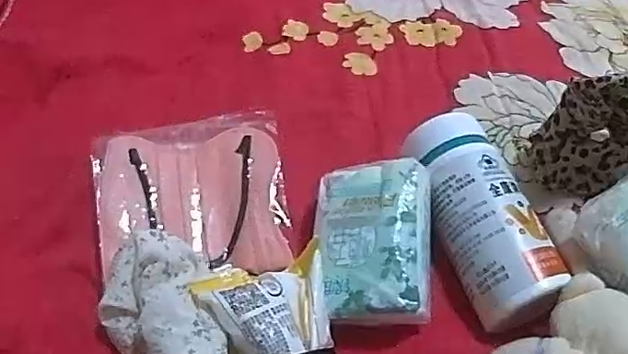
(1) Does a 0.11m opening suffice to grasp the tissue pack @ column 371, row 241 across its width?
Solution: Yes.
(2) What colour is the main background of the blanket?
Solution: Red
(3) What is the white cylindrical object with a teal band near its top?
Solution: A plastic bottle
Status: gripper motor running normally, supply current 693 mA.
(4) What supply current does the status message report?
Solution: The reported supply current is 693 mA.
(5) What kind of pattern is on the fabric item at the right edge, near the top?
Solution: Leopard print
